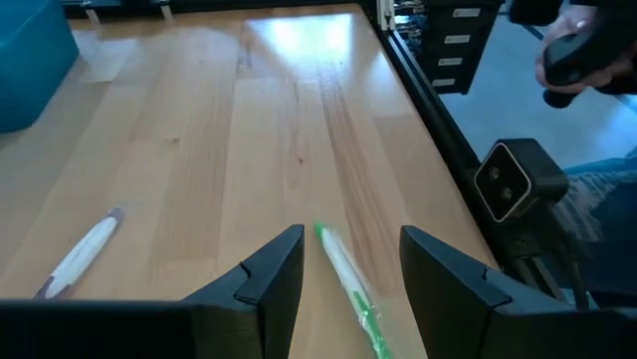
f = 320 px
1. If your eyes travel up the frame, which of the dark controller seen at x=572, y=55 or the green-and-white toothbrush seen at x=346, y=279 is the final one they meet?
The dark controller
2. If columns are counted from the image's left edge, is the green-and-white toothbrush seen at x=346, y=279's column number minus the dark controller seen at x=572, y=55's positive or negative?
Negative
